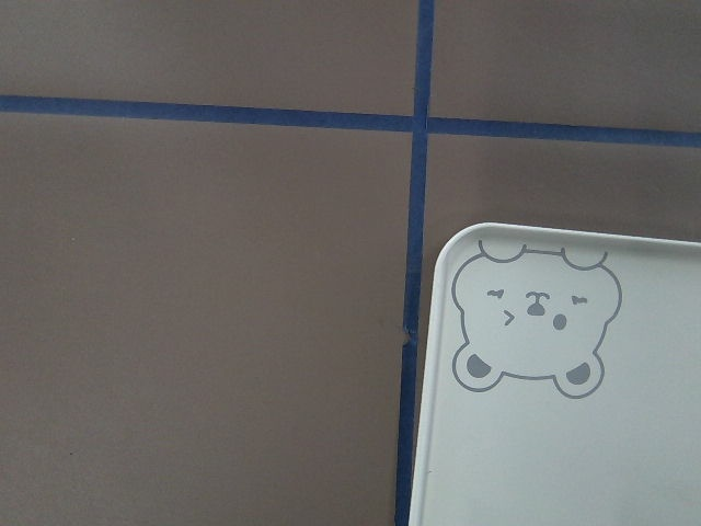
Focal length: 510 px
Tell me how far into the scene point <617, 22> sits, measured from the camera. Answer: 12.9 inches
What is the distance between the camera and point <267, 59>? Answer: 12.5 inches
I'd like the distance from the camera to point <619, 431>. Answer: 13.4 inches
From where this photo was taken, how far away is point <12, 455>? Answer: 12.8 inches
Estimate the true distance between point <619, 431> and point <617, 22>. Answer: 10.6 inches
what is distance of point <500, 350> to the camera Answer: 13.2 inches
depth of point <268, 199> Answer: 12.7 inches
